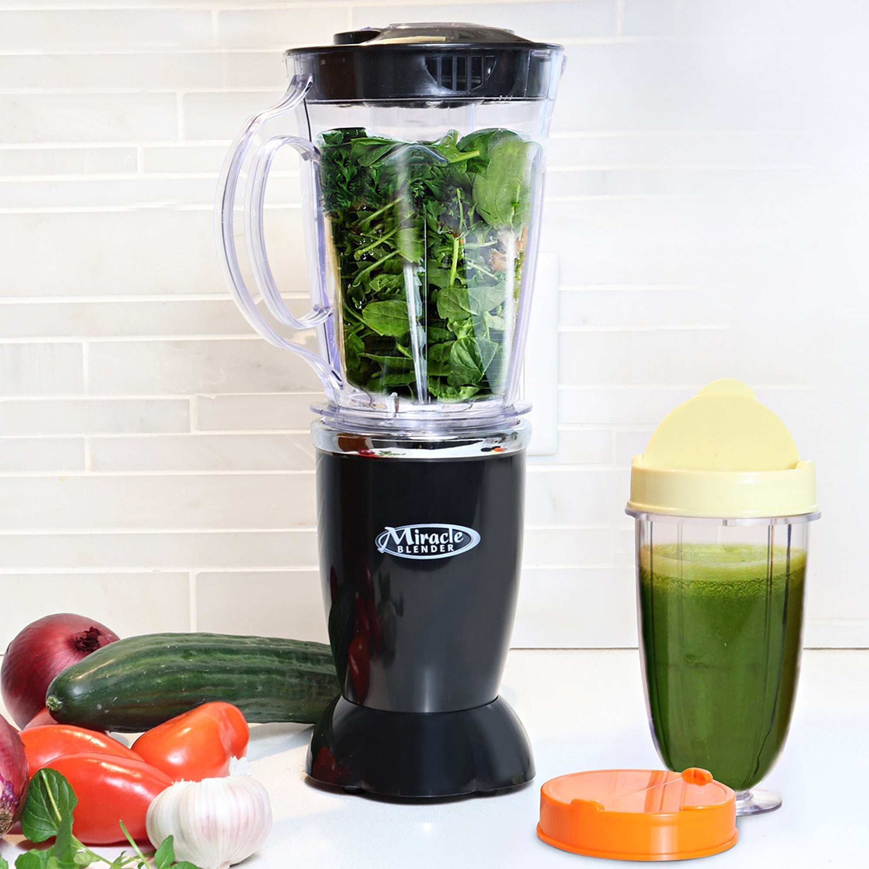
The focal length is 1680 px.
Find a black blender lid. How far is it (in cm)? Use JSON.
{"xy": [429, 64], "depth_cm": 76.5}
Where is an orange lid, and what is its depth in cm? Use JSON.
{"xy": [638, 814], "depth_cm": 73.3}
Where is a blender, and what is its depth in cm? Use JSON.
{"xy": [410, 378], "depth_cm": 80.5}
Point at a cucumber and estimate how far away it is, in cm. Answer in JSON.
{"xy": [194, 680], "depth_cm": 86.3}
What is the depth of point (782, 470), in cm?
75.6
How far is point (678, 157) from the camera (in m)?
1.015
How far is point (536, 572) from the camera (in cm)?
105.5
